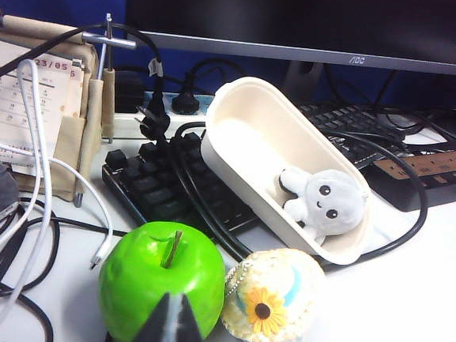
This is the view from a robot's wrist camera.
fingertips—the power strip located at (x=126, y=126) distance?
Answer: 383 mm
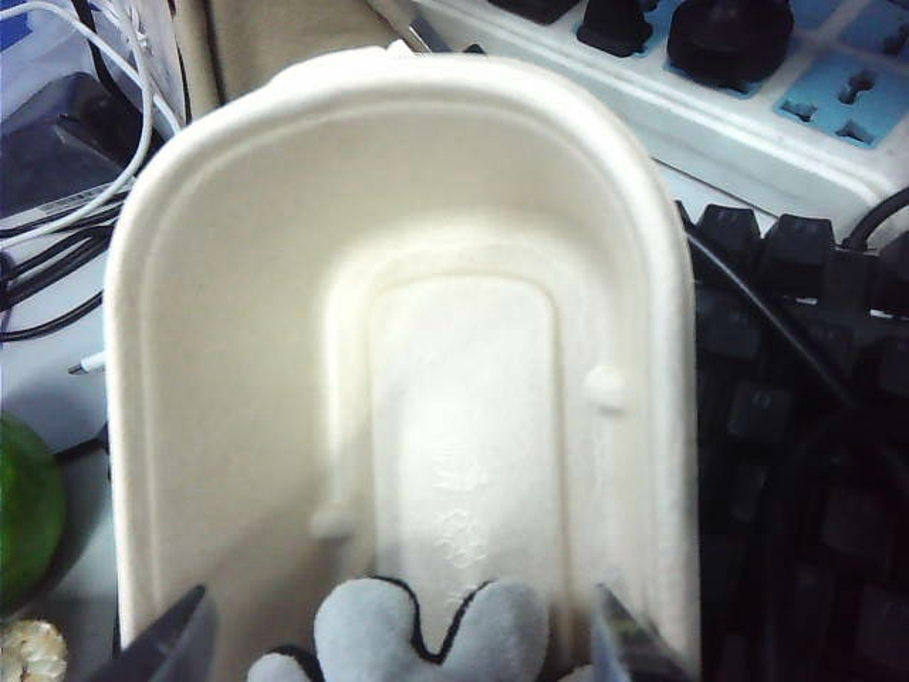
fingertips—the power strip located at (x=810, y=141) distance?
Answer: 194 mm
